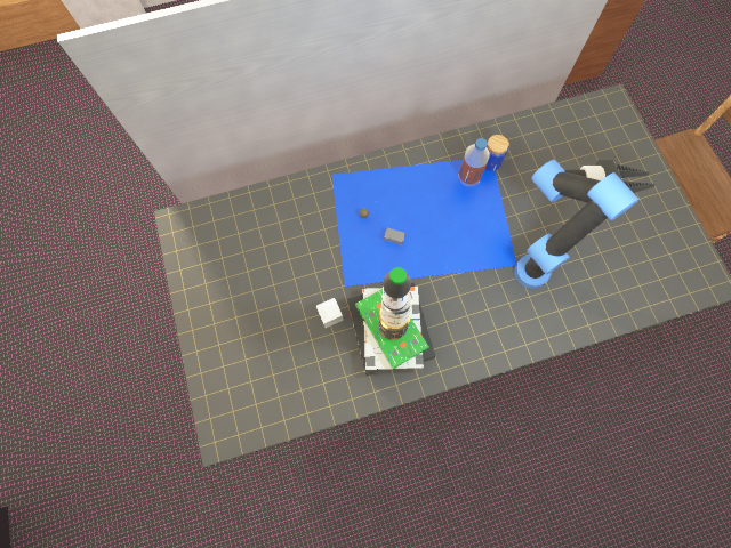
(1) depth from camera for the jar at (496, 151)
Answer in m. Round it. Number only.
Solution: 1.5
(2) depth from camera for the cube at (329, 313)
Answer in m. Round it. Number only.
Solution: 1.4
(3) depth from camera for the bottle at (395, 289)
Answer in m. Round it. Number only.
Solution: 1.0
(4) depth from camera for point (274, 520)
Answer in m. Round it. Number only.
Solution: 2.1
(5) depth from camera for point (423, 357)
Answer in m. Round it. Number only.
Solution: 1.3
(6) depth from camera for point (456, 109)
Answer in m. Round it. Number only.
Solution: 1.9
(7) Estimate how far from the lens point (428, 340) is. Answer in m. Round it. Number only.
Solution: 1.4
